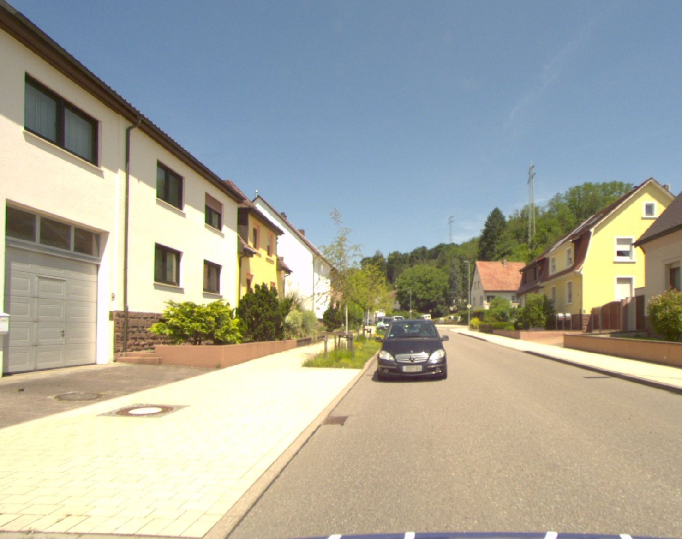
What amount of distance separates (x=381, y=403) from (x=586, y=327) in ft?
73.8

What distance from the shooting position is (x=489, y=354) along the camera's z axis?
18009mm

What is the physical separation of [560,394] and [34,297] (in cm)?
1202

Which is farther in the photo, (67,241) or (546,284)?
(546,284)

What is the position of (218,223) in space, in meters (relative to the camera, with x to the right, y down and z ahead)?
(-5.14, -1.91, 20.18)

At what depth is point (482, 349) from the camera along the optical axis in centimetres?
2109

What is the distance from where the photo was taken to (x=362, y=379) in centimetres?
1172

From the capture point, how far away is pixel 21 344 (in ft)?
34.4

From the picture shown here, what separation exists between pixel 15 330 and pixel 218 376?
4.25 m

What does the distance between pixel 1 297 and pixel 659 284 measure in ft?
71.8

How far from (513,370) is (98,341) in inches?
471

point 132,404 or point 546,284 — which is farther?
point 546,284

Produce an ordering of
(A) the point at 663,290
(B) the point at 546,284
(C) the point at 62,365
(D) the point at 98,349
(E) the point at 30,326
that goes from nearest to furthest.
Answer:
(E) the point at 30,326 → (C) the point at 62,365 → (D) the point at 98,349 → (A) the point at 663,290 → (B) the point at 546,284

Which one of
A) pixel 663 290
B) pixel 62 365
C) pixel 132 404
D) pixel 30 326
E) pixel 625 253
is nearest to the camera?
pixel 132 404

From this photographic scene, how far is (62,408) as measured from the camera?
7830 mm

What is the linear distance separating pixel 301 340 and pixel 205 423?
14414mm

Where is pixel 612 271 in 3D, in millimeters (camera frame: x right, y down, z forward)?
(17726, 8, 24978)

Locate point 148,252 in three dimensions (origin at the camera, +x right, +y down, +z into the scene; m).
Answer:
(-5.84, -0.43, 14.64)

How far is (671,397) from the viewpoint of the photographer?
7.02 metres

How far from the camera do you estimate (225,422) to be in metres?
6.82

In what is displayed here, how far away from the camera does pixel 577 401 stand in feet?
24.5

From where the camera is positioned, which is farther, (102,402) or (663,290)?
(663,290)

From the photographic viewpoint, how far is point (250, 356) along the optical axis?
47.9 ft
